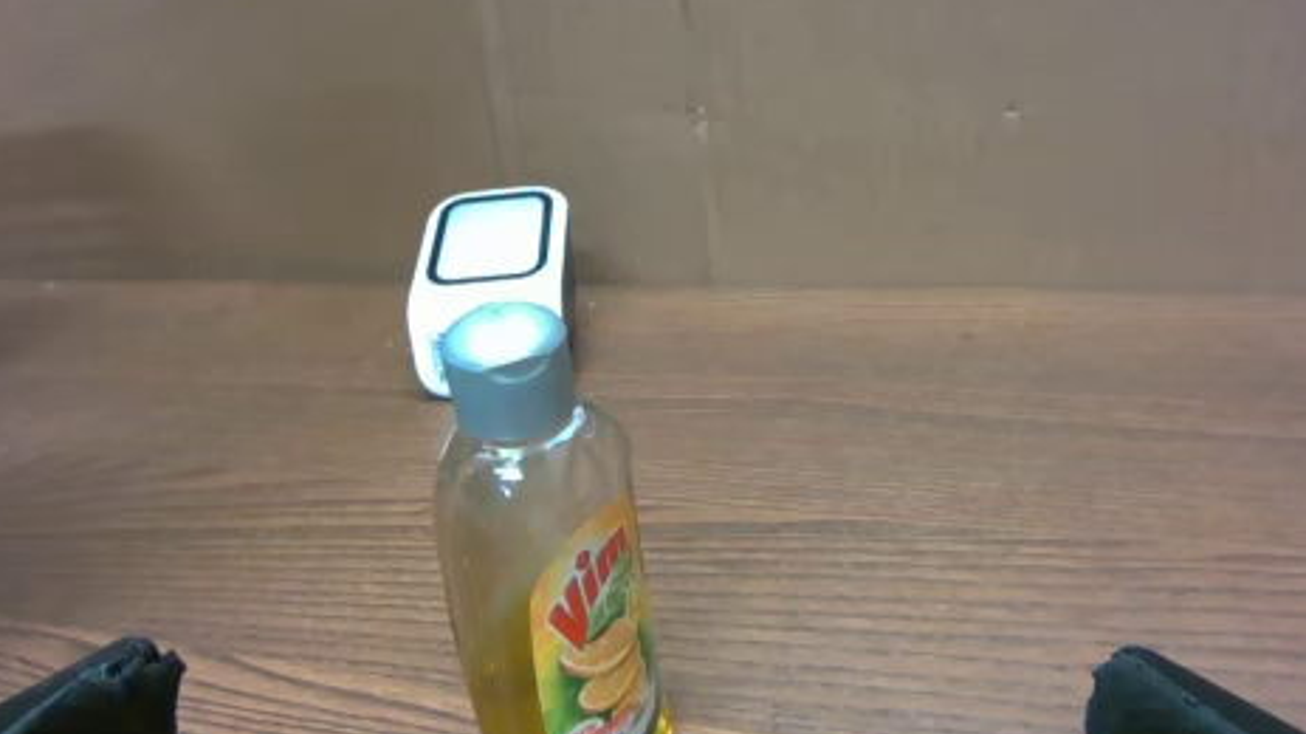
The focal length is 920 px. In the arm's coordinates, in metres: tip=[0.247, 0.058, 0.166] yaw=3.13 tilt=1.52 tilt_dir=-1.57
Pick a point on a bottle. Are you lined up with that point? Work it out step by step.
Bottle: pixel (540, 557)
Going straight down, the gripper lands: below the picture
Error right in the picture ≈ -0.036 m
Error up in the picture ≈ 0.109 m
Picture right, in the arm's axes = (cos(yaw), sin(yaw)) = (cos(3.13), sin(3.13)) = (-1.000, 0.012)
Picture up, in the arm's axes = (-sin(yaw), cos(yaw)) = (-0.012, -1.000)
Move = error right · picture right + error up · picture up = -0.036 · (-1.000, 0.012) + 0.109 · (-0.012, -1.000) = (0.035, -0.109) m
Goal = tip + move = (0.247, 0.058) + (0.035, -0.109) = (0.282, -0.051) m
Length of the move = √(0.035² + (-0.109)²) = 0.114 m
Lined up (within 0.02 m)? 0.114 ≥ 0.02, so no
